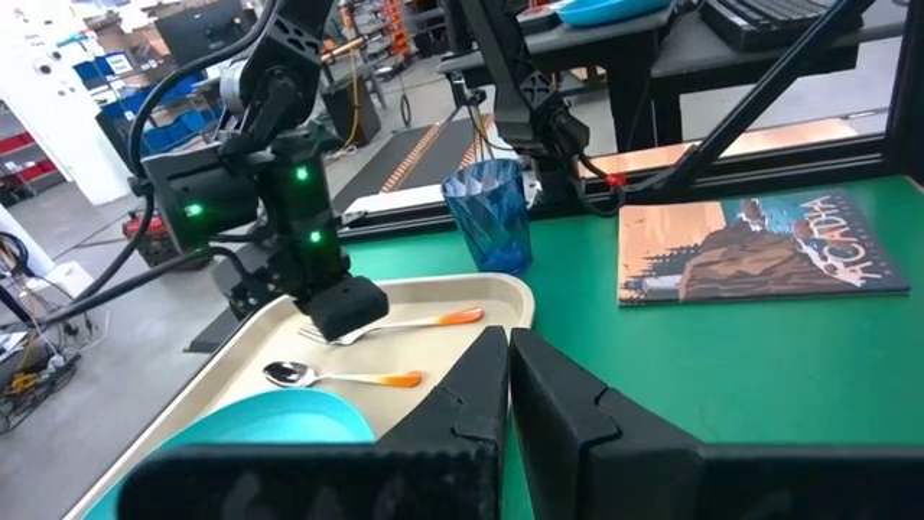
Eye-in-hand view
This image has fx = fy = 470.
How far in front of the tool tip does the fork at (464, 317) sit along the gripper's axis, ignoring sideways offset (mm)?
338 millimetres
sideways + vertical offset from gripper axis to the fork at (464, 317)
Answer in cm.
Left: 1.3 centimetres and down: 16.0 centimetres
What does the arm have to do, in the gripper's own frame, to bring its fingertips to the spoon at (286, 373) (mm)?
Left: 197 millimetres, down: 215 millimetres and forward: 318 millimetres
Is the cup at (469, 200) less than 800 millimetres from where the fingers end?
Yes
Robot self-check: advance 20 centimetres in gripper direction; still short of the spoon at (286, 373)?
Yes
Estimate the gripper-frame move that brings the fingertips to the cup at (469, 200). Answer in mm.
Left: 8 millimetres, down: 46 millimetres and forward: 377 millimetres
